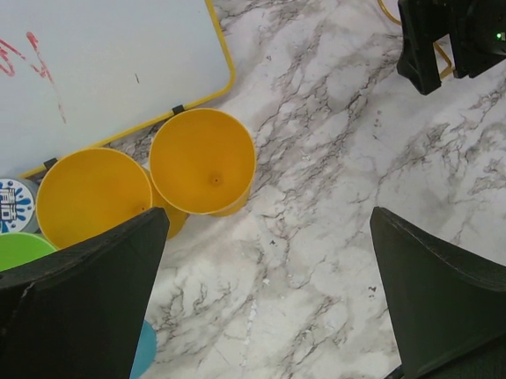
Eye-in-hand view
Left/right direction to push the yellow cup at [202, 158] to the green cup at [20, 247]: left.
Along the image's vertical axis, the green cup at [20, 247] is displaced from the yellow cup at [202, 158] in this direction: down.
